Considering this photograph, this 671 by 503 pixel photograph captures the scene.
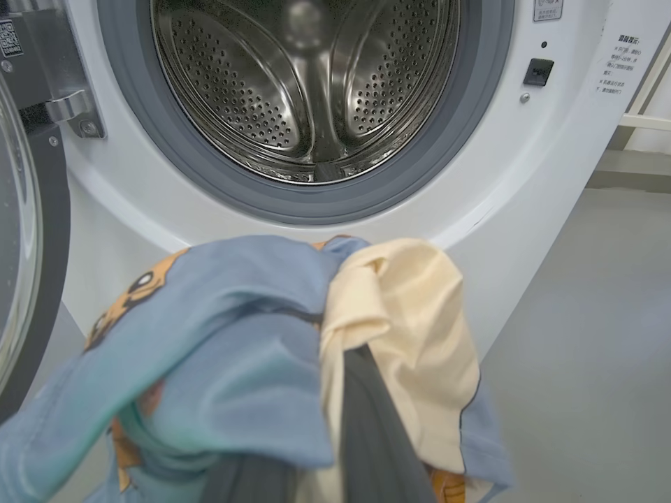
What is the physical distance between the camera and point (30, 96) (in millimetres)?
217

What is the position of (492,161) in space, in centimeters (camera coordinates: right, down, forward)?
(15.3, -8.7, 33.4)

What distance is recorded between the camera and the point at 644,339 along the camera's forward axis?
25.65 inches

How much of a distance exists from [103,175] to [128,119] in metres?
0.061

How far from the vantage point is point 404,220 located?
1.221ft

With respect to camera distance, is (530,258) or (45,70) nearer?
(45,70)

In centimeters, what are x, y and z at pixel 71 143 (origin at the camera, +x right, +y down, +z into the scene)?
(-22.2, -9.1, 27.6)

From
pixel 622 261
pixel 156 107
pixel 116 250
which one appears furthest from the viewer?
pixel 622 261

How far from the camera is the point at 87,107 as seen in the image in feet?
0.846

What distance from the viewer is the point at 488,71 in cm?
28.0

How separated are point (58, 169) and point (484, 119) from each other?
354 millimetres

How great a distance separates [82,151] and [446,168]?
1.090 ft

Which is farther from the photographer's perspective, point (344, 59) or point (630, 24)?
point (344, 59)

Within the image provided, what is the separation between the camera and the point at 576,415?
0.522 metres

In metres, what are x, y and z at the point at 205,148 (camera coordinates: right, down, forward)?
(-0.122, -0.096, 0.316)

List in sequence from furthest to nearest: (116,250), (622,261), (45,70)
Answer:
(622,261) → (116,250) → (45,70)

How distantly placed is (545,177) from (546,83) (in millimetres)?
88

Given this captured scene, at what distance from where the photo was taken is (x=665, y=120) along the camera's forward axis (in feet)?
3.834

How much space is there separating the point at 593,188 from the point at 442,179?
114.0cm

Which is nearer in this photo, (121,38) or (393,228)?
(121,38)

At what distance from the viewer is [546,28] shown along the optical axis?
263 millimetres

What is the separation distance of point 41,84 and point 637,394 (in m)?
0.850

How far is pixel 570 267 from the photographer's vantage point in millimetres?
814
